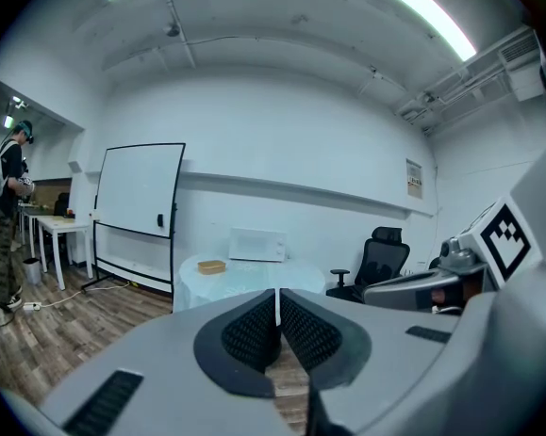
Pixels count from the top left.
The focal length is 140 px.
Point to a small tan container. Answer "NOT_FOUND" if you can't see it.
212,266

Estimate how far from the lens the spot at pixel 330,219 is. Round it. Say it as you would aloud.
one hundred fifty-seven centimetres

Next, the distance between the spot at pixel 388,304 and the spot at pixel 304,236. Round it. Say it as you would aloud.
one hundred forty-four centimetres

